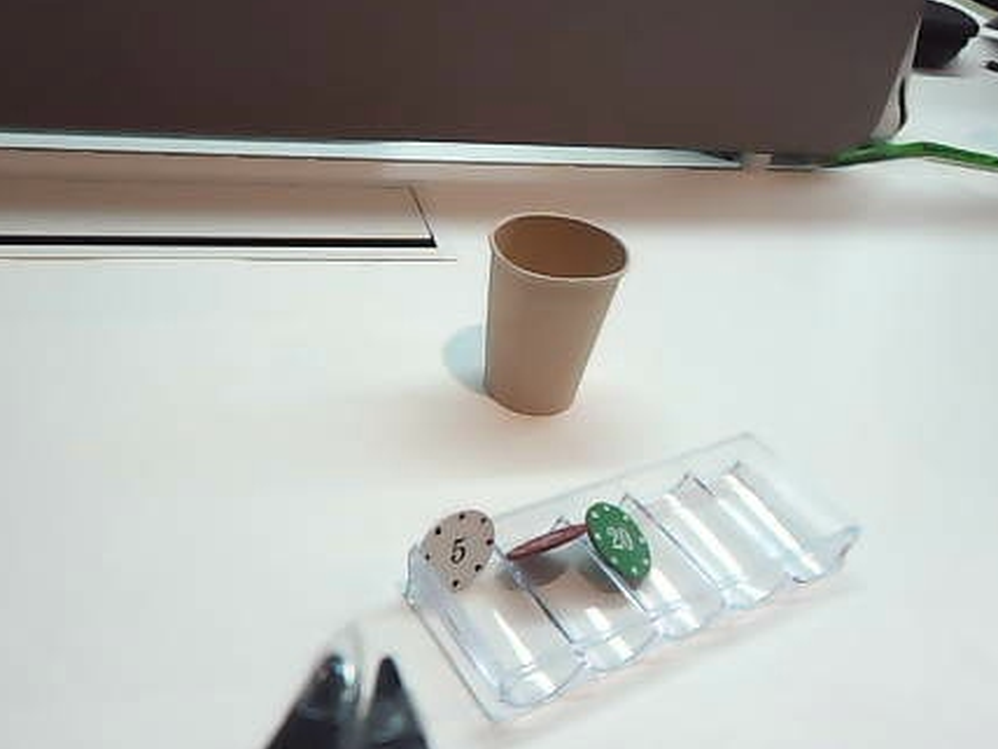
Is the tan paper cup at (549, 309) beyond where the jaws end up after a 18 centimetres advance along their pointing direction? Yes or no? Yes.
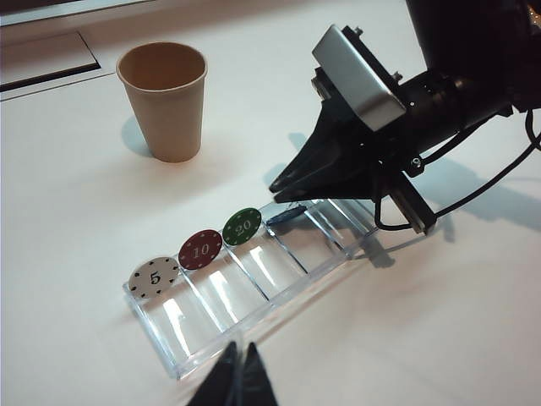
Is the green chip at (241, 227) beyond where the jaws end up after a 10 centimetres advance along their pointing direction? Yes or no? Yes.
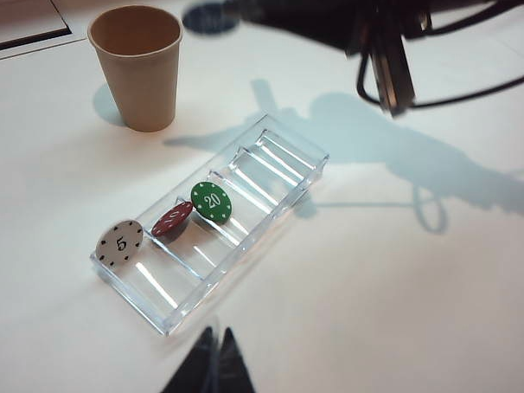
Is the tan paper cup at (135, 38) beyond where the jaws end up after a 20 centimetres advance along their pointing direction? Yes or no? Yes.
